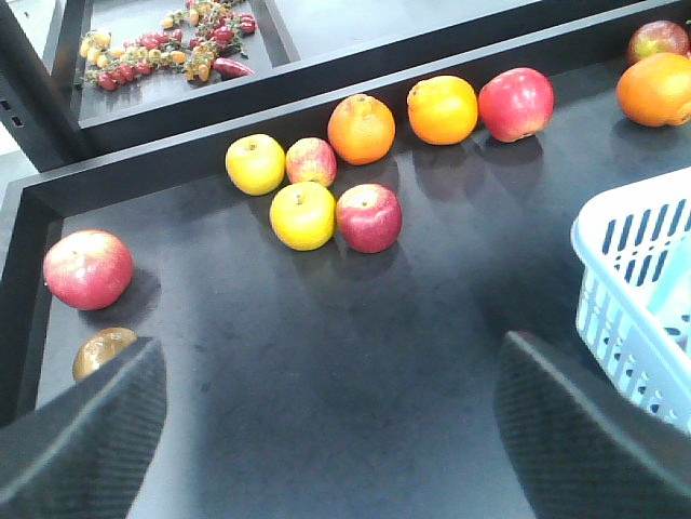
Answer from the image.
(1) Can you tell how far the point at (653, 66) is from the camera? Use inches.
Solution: roughly 26.4 in
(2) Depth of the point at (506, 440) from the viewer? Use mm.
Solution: roughly 113 mm
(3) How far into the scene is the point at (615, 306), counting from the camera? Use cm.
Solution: roughly 41.9 cm
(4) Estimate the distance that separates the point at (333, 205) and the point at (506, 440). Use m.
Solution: roughly 0.536 m
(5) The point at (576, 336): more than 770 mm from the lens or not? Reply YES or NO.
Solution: NO
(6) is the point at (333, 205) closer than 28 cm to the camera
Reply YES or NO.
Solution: NO
